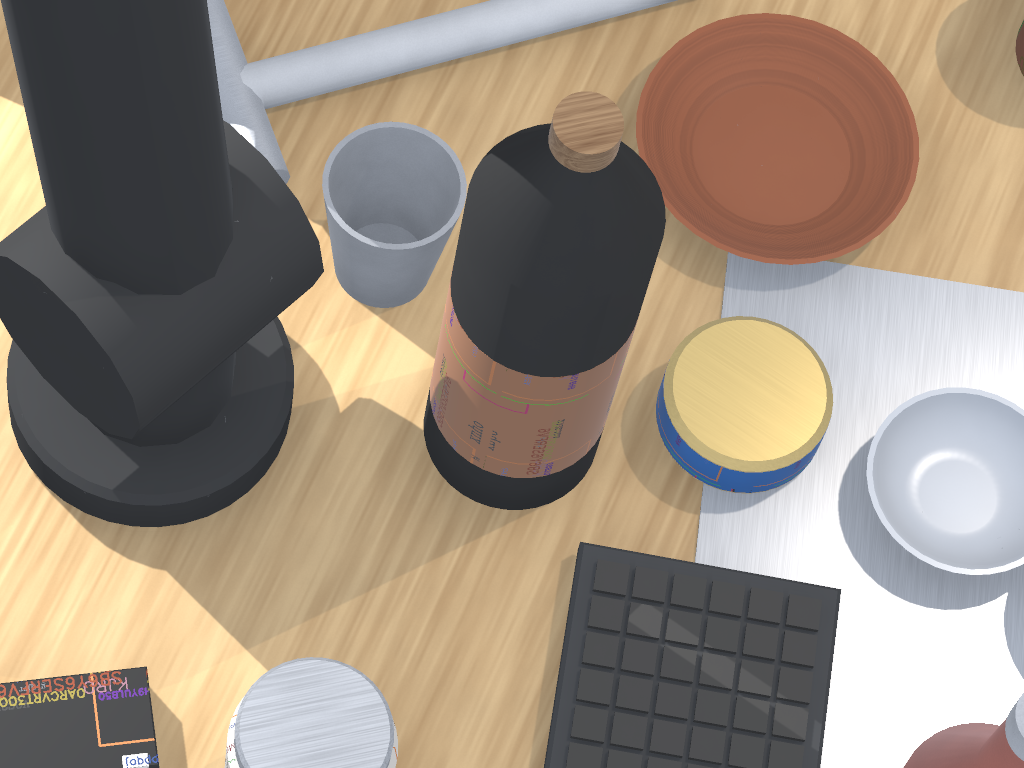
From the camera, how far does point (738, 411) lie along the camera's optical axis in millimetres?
1653

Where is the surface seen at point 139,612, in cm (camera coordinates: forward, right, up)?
(161.5, -17.9, -11.0)

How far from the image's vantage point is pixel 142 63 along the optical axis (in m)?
1.338

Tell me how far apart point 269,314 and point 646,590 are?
9.46 inches

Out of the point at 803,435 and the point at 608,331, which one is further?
the point at 803,435

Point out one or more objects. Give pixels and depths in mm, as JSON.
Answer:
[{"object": "can", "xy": [744, 404], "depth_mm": 1655}, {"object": "bowl", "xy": [952, 480], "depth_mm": 1683}]

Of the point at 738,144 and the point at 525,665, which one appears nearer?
the point at 525,665

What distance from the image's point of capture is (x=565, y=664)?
161.0 cm

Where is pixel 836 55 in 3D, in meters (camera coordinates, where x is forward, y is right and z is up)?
(1.766, 0.171, 0.173)

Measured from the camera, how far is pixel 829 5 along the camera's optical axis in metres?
1.802

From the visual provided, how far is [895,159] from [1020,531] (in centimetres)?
21.0

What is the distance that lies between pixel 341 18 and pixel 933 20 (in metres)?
0.318

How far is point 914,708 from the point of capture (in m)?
1.634

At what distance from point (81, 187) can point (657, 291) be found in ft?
1.313

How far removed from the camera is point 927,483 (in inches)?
66.19

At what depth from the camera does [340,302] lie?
66.79 inches

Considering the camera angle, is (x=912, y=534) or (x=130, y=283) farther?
(x=912, y=534)

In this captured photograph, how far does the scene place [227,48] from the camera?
172.2 cm
